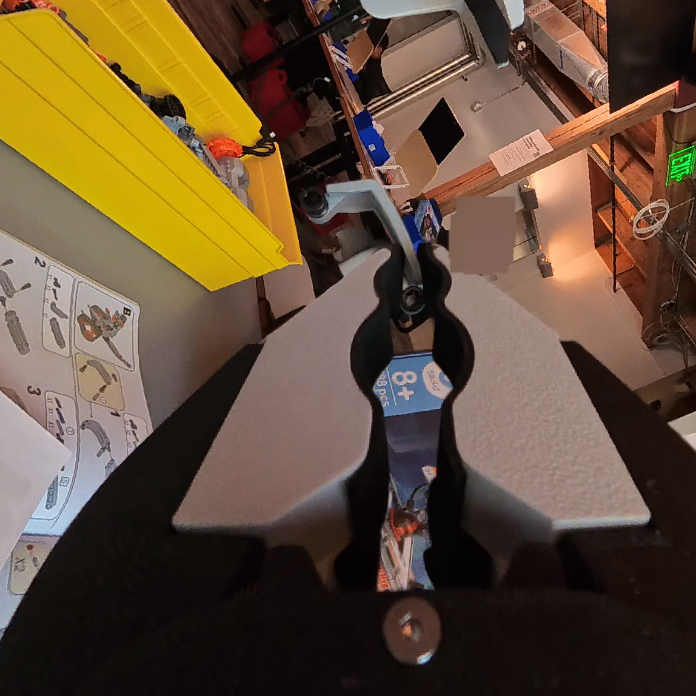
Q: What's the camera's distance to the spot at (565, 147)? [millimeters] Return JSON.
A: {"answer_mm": 3344}
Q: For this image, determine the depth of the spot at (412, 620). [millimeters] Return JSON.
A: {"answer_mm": 56}
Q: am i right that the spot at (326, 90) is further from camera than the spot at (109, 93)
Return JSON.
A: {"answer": true}
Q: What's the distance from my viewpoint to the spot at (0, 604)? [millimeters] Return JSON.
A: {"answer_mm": 254}
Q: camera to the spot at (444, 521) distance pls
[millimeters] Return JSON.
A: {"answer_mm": 337}
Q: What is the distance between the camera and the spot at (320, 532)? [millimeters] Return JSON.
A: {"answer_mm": 73}
